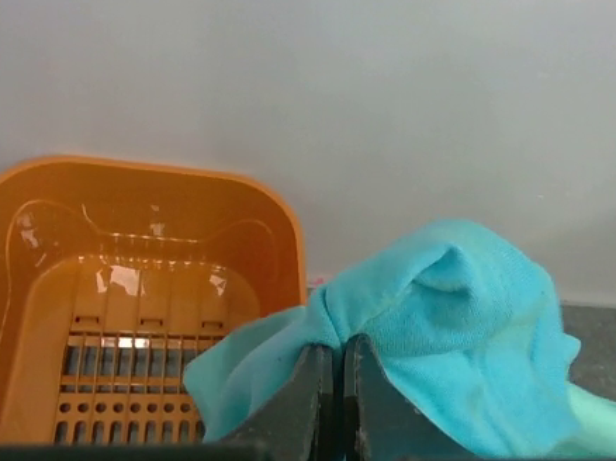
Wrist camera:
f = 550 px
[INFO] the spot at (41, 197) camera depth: 52.7 cm
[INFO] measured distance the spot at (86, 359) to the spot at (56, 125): 23.0 cm
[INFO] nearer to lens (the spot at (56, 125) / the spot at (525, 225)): The spot at (56, 125)
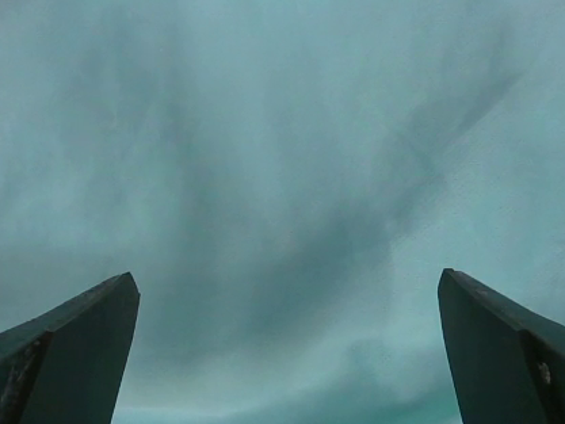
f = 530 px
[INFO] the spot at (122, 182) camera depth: 20.8 cm
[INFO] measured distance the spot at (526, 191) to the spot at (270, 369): 11.9 cm
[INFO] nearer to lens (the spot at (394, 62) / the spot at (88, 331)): The spot at (88, 331)
